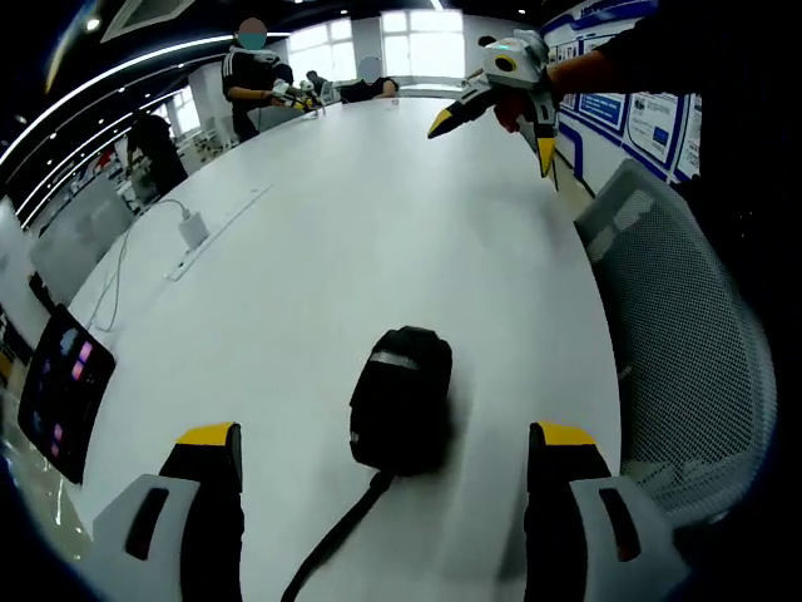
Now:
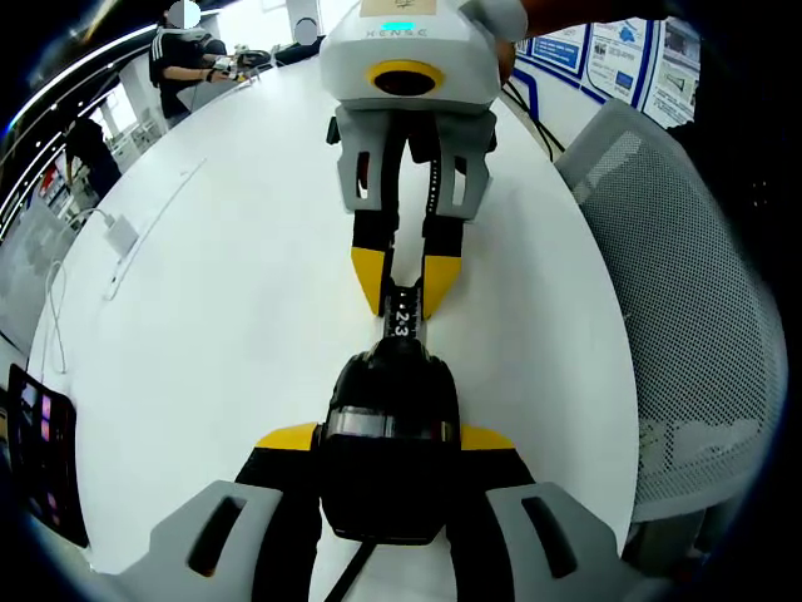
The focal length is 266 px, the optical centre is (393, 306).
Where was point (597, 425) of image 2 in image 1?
hidden
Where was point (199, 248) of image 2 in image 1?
[269, 256]
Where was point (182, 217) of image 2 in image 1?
[253, 227]
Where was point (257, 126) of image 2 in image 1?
[323, 160]
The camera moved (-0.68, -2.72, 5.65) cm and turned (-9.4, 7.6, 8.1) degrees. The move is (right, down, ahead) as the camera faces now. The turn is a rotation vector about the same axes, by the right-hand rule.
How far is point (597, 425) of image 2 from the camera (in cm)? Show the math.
In image 1: hidden, so can't triangulate
Depth by eye ≈ 14.5 cm
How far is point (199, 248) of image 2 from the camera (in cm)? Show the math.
In image 1: (269, 256)
Lens distortion: too large to triangulate
Depth by eye ≈ 23.1 cm
